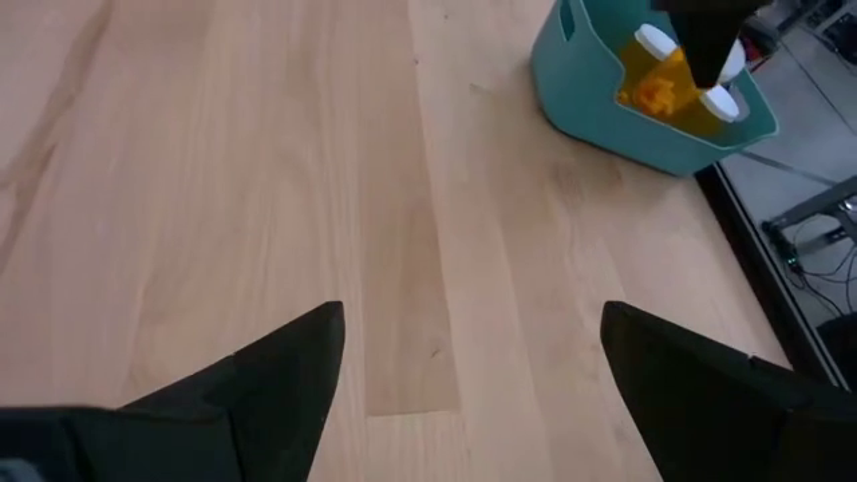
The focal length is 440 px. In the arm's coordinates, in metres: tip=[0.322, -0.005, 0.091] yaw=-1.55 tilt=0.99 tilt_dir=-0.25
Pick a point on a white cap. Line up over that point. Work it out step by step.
White cap: pixel (650, 35)
Going straight down, the gripper lands at: (363, 406)
Offset right in the image ≈ 0.209 m
Offset up in the image ≈ 0.315 m
Image right, in the arm's axes = (cos(yaw), sin(yaw)) = (cos(-1.55), sin(-1.55)) = (0.021, -1.000)
Image up, in the arm's axes = (-sin(yaw), cos(yaw)) = (1.000, 0.021)
Move = offset right · image right + offset up · image up = 0.209 · (0.021, -1.000) + 0.315 · (1.000, 0.021) = (0.319, -0.202) m
Target = tip + move = (0.322, -0.005) + (0.319, -0.202) = (0.641, -0.207) m
Distance to move = √(0.319² + (-0.202)²) = 0.378 m
Lined up to begin with (within 0.02 m)? 0.378 ≥ 0.02, so no
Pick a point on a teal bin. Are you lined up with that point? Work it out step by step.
Teal bin: pixel (584, 102)
Going straight down, the gripper lands at: (363, 406)
Offset right in the image ≈ 0.142 m
Offset up in the image ≈ 0.227 m
Image right, in the arm's axes = (cos(yaw), sin(yaw)) = (cos(-1.55), sin(-1.55)) = (0.021, -1.000)
Image up, in the arm's axes = (-sin(yaw), cos(yaw)) = (1.000, 0.021)
Move = offset right · image right + offset up · image up = 0.142 · (0.021, -1.000) + 0.227 · (1.000, 0.021) = (0.230, -0.137) m
Target = tip + move = (0.322, -0.005) + (0.230, -0.137) = (0.552, -0.142) m
Distance to move = √(0.230² + (-0.137)²) = 0.268 m
Lined up (within 0.02 m)? 0.268 ≥ 0.02, so no
